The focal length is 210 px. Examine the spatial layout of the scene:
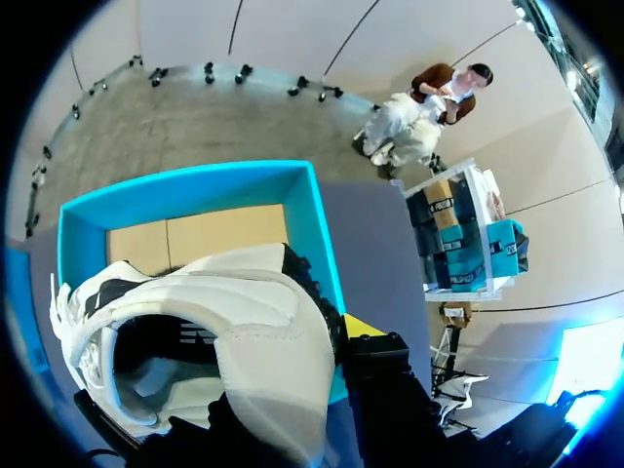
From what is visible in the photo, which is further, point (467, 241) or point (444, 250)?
point (444, 250)

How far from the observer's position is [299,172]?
25.0 cm

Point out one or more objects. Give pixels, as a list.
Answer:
- shoe [258, 323]

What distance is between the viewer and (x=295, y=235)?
0.316 meters

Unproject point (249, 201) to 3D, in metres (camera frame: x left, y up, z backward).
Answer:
(0.121, 0.062, -0.307)

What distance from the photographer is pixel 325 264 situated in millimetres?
236

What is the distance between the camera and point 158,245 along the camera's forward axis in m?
0.253

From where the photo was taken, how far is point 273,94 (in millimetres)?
1320

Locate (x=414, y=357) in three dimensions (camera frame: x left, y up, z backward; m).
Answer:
(-0.230, -0.301, -0.429)

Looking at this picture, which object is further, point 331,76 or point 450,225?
point 331,76

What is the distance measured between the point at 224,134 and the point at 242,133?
12.1cm

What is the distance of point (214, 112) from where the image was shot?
3.576ft

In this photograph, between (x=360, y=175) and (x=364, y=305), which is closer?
(x=364, y=305)

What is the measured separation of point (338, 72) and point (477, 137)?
142.2 cm

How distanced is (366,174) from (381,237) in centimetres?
120.5

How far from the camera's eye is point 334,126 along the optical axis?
150.3cm

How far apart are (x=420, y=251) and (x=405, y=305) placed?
1041 mm

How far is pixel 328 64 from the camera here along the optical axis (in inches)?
47.84
